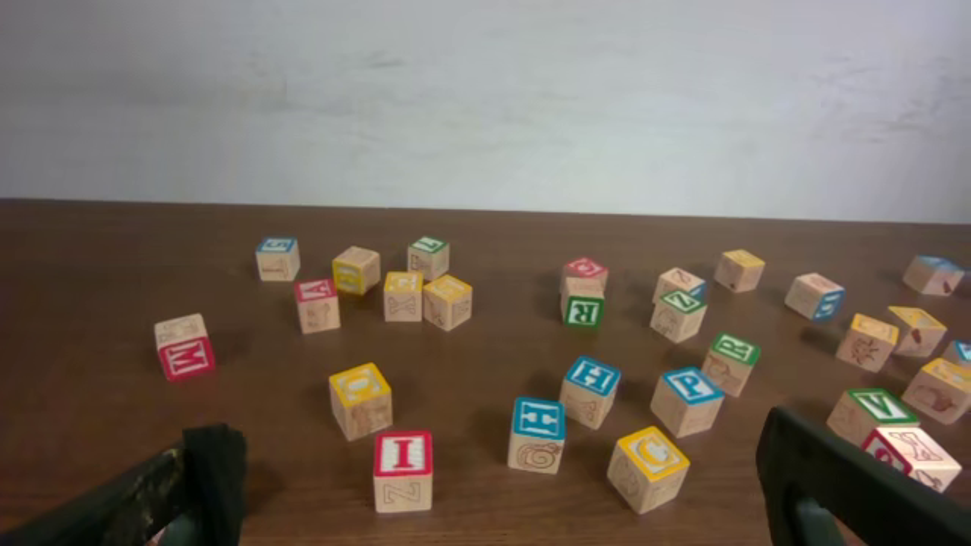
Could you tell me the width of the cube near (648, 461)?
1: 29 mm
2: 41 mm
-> 2
